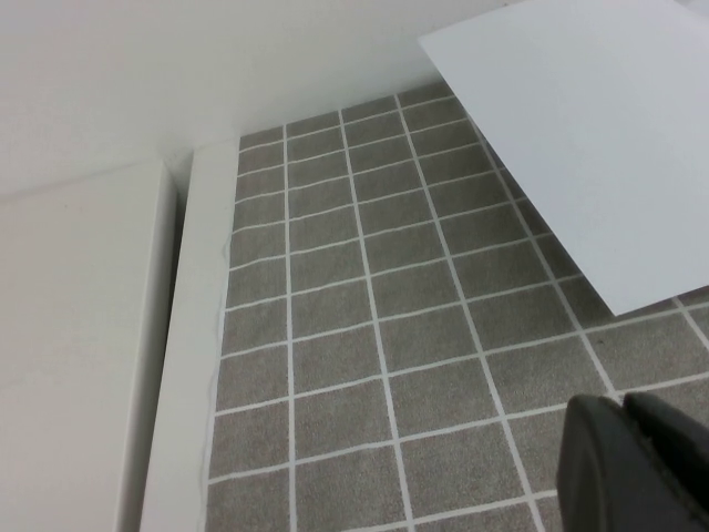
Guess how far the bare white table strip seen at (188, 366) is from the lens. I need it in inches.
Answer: The bare white table strip seen at (188, 366) sits about 14.0 inches away.
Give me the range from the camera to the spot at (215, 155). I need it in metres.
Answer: The spot at (215, 155) sits about 0.543 metres away.
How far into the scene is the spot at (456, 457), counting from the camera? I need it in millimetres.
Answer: The camera is 276 millimetres from the spot at (456, 457).
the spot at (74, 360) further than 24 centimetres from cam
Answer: Yes
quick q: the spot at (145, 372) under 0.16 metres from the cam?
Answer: No
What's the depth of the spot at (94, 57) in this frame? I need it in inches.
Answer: 19.6 inches or so.
